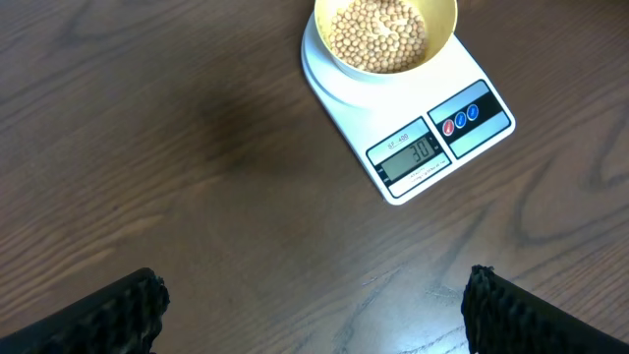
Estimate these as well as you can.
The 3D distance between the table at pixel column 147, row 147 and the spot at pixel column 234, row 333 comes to 213 mm.
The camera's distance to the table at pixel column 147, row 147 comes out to 343 mm.
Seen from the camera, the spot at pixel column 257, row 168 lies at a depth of 333 mm.
